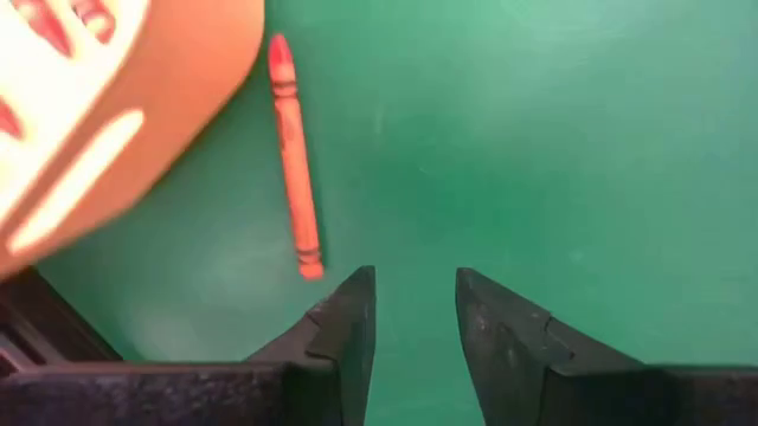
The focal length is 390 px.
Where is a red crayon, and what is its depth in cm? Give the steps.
Position in the image: (291, 178)
Edges: (277, 35), (311, 280)
Size in pixels = sqrt((311 - 277)^2 + (280 - 35)^2) = 247 px
Physical size ≈ 9.0 cm
Depth = focal length * physical size / size in pixels = 390 * 9.0 / 247 = 14.2 cm
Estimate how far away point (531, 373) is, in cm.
6.4
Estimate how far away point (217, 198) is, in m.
0.150
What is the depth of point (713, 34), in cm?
12.0
